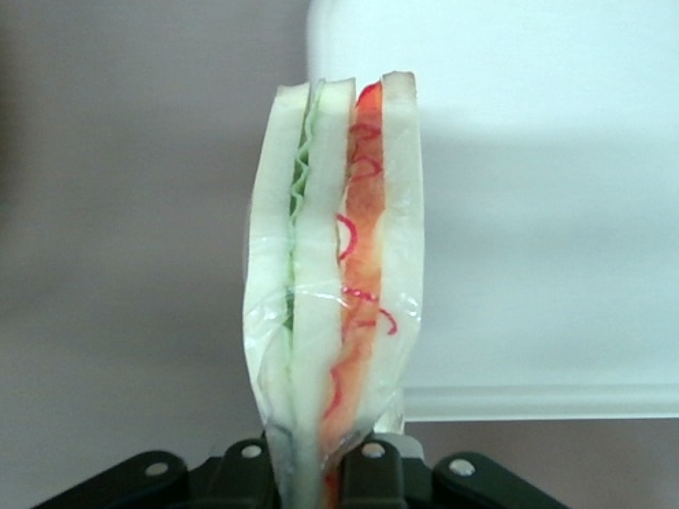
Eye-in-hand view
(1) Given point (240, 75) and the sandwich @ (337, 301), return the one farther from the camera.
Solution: Point (240, 75).
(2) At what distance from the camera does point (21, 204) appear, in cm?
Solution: 30.3 cm.
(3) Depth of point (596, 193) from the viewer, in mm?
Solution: 289 mm.
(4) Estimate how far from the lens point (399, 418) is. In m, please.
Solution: 0.154 m.
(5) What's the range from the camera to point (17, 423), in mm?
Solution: 362 mm.
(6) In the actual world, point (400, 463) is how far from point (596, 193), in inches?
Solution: 9.1 in.
